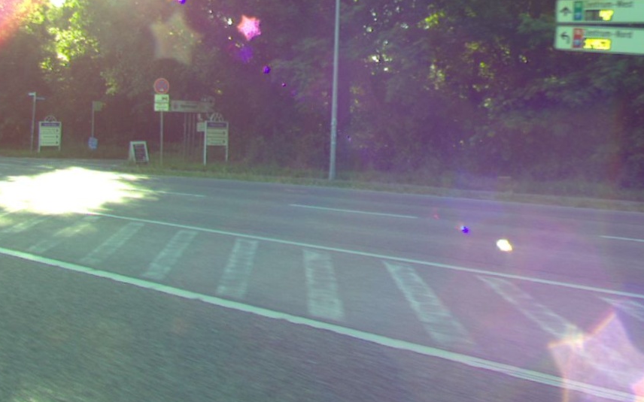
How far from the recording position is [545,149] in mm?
20388

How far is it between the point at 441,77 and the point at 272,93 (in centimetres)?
776

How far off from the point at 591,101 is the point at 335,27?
8.72 meters

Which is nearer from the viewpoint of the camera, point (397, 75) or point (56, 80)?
point (397, 75)

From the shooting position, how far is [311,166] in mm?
25389

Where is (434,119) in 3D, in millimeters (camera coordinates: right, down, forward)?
(3537, -2520, 23556)

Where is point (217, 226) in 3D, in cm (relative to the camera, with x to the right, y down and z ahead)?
(-160, 36, 1153)

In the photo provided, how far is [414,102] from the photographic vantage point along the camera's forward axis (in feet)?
70.0

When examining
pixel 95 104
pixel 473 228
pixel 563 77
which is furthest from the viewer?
pixel 95 104

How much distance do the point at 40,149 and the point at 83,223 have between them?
29776 millimetres

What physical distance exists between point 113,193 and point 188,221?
6.26 meters

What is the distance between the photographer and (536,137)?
20637mm

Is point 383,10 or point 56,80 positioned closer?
point 383,10

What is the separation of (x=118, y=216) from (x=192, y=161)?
1883 centimetres

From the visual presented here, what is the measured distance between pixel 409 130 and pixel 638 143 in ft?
22.6

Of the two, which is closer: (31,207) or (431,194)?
(31,207)

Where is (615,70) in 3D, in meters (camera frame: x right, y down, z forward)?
(7.02, -3.04, 17.80)

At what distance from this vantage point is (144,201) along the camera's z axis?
1560cm

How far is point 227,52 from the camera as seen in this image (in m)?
27.8

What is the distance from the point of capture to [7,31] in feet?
143

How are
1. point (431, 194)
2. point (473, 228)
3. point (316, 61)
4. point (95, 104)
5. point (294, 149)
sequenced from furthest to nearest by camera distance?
point (95, 104) → point (294, 149) → point (316, 61) → point (431, 194) → point (473, 228)

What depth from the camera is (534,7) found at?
2268 cm

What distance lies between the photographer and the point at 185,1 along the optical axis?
26107mm
